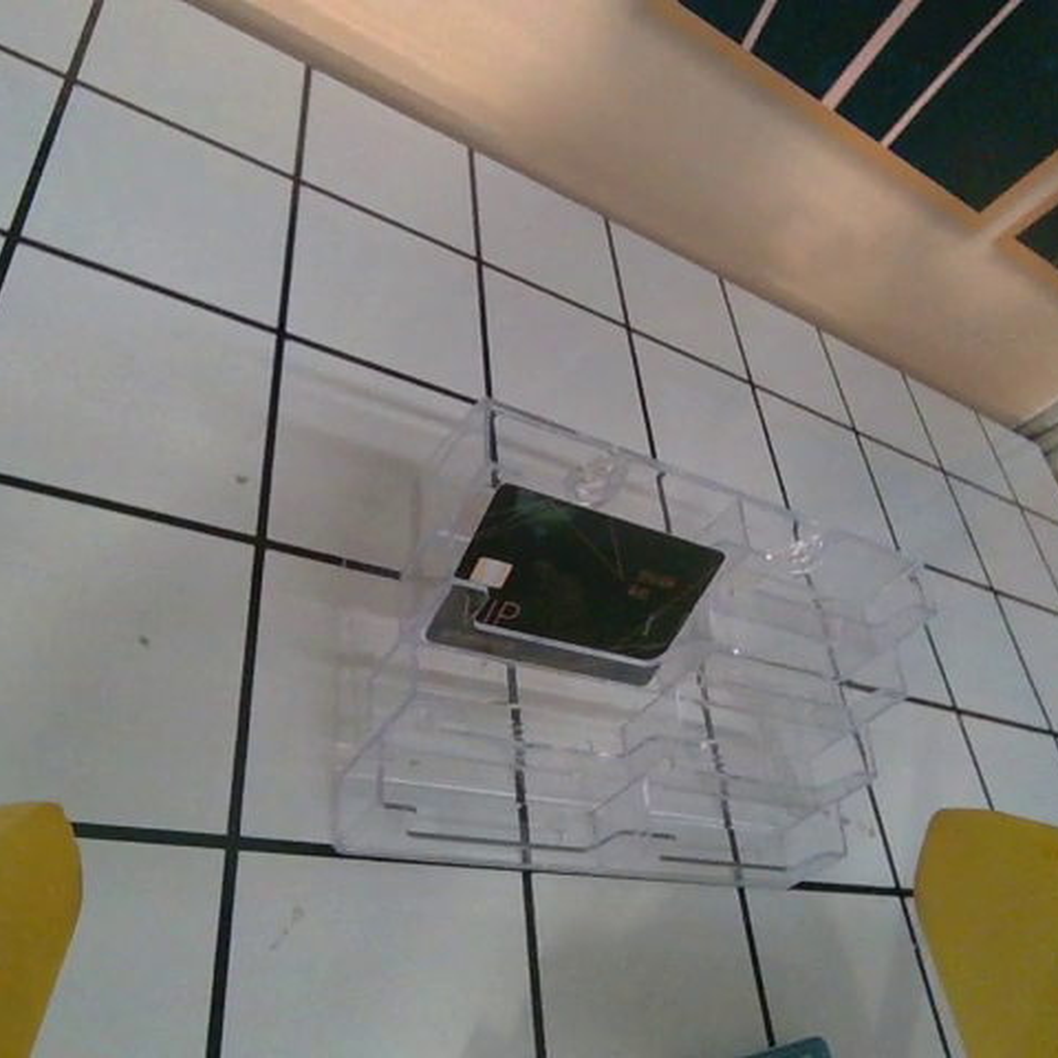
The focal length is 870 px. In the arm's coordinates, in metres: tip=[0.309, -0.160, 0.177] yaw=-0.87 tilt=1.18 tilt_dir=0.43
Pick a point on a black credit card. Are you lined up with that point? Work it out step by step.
Black credit card: at (576, 594)
Where the gripper would land if lowered straight down: (110, 1026)
Error right in the image ~ 0.090 m
Error up in the image ~ 0.113 m
Image right, in the arm's axes = (cos(yaw), sin(yaw)) = (cos(-0.87), sin(-0.87)) = (0.645, -0.764)
Image up, in the arm's axes = (-sin(yaw), cos(yaw)) = (0.764, 0.645)
Move = error right * image right + error up * image up = 0.090 * (0.645, -0.764) + 0.113 * (0.764, 0.645) = (0.144, 0.004) m
New position = tip + move = (0.309, -0.160) + (0.144, 0.004) = (0.453, -0.156) m
Distance to move = sqrt(0.144**2 + 0.004**2) = 0.144 m
Lined up (within 0.02 m)? 0.144 >= 0.02, so no
